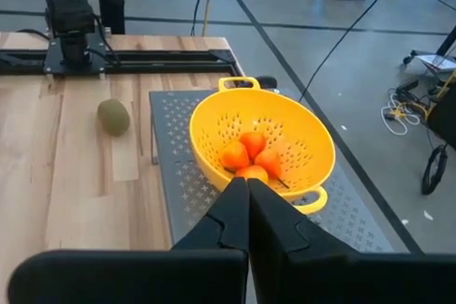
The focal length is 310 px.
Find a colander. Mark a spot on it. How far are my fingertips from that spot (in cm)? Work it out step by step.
Where the fingertips would meet: at (250, 188), depth ~ 10.9 cm
Colander: at (241, 110), depth ~ 37.6 cm
Ahead = object depth - fingertip depth = 37.6 - 10.9 = 26.7 cm
Right of the fingertips ~ 1.4 cm
Down from the fingertips ~ -5.1 cm
Distance = sqrt(ahead**2 + right**2 + down**2) = sqrt(26.7**2 + 1.4**2 + (-5.1)**2) = 27.2 cm
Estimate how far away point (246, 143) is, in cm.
36.6
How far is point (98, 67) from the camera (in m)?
0.68
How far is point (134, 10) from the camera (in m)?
2.88
